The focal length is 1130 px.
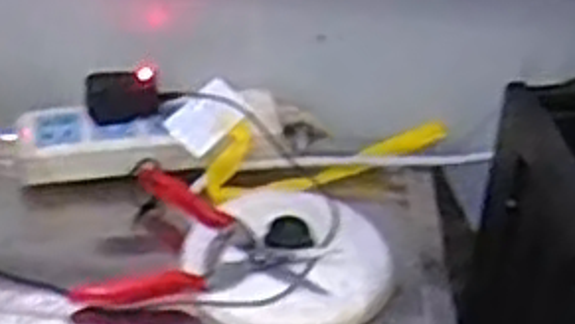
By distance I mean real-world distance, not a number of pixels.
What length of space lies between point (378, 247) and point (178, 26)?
0.771 ft

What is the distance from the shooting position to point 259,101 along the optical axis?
890 millimetres

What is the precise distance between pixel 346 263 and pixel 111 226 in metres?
0.204

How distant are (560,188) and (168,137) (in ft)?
0.960

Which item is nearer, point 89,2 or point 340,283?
point 340,283

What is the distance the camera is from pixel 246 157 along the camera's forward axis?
86.2 centimetres

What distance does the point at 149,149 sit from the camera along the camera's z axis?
855 millimetres

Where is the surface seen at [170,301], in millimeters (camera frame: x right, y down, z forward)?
(-79, 95, 766)

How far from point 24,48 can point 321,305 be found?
1.136 ft

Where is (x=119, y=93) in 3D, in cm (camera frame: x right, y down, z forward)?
(-12.9, -5.3, 86.3)

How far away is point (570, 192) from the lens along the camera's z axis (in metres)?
0.720

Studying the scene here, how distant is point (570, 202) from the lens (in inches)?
28.19

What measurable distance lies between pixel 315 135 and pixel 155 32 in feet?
0.505

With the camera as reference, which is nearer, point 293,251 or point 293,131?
point 293,251

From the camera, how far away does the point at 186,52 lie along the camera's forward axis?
902 millimetres

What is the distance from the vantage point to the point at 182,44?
89.7cm

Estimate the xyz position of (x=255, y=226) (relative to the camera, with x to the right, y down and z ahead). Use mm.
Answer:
(-23, 46, 810)

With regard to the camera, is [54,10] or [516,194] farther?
[54,10]

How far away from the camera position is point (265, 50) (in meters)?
0.902

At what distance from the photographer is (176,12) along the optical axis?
0.878 m
